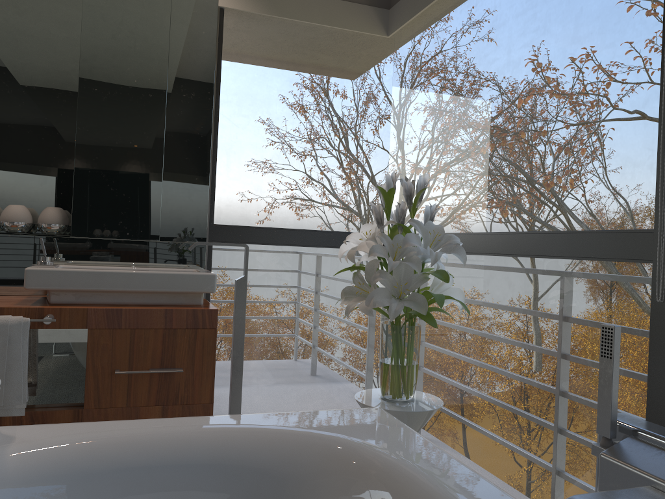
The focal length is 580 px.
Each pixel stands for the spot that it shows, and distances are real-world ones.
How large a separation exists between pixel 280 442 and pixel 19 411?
1.21 m

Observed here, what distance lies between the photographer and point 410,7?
2959 millimetres

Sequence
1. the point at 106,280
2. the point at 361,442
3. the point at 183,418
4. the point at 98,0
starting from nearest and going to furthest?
the point at 361,442 → the point at 183,418 → the point at 106,280 → the point at 98,0

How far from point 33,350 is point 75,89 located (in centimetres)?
135

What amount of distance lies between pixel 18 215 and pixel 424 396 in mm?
1974

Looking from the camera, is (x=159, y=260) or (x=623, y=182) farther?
(x=623, y=182)

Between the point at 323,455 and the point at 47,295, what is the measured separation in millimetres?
1658

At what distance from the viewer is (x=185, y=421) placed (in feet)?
5.09

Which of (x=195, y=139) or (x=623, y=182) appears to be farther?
(x=623, y=182)

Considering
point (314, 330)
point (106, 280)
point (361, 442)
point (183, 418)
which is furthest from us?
point (314, 330)

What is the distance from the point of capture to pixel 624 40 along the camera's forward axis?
3.53 m

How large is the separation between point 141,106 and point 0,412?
4.80ft

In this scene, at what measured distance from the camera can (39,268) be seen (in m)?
2.28

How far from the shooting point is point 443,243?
1905 millimetres

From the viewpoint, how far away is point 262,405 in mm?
7613

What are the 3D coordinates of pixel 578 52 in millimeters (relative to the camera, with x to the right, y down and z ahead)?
(1623, -1260, 3791)

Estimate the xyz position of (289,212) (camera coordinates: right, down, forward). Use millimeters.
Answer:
(-420, -301, 5597)

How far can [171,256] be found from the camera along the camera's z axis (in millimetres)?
2830

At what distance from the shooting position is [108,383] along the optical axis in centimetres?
230

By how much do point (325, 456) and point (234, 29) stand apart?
26.6 ft

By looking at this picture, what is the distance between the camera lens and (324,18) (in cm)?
309

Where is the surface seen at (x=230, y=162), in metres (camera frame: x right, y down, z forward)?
(-0.94, -0.75, 5.27)

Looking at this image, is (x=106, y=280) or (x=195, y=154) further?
(x=195, y=154)
